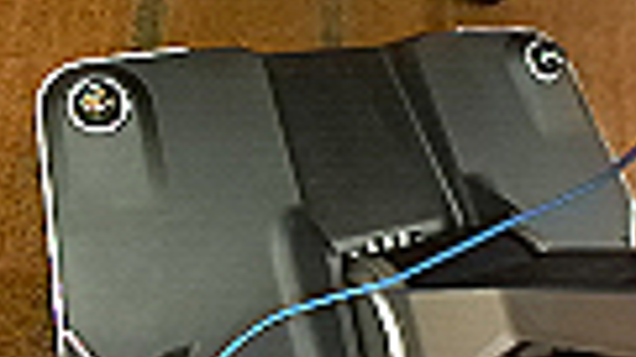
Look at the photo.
Operator: Distance of point (407, 312) from the lens?
Robot: About 363mm from the camera.
Operator: Distance of point (191, 154) from the lens?
Robot: About 425mm from the camera.
Operator: Distance of point (381, 181) from the lens?
Robot: About 519mm from the camera.
Operator: Distance of point (270, 144) from the lens?
Robot: About 452mm from the camera.
Operator: Distance of point (344, 207) from the lens?
Robot: About 487mm from the camera.
Operator: Distance of point (580, 202) from the lens?
Robot: About 588mm from the camera.
